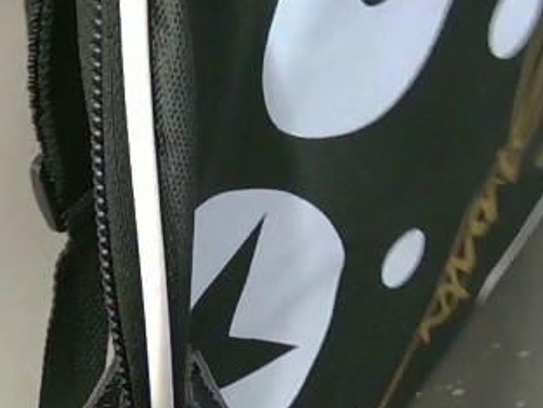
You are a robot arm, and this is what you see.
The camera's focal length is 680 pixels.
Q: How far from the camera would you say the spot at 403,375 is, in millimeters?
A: Approx. 267 millimeters
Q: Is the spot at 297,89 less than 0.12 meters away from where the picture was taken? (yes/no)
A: No
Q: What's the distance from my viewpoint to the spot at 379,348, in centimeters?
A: Approx. 24.1 centimeters
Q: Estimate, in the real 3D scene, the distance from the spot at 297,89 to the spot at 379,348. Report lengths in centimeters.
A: Approx. 11.7 centimeters
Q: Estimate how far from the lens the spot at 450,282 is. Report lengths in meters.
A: Approx. 0.261 meters
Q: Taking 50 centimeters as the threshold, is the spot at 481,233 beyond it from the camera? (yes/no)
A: No
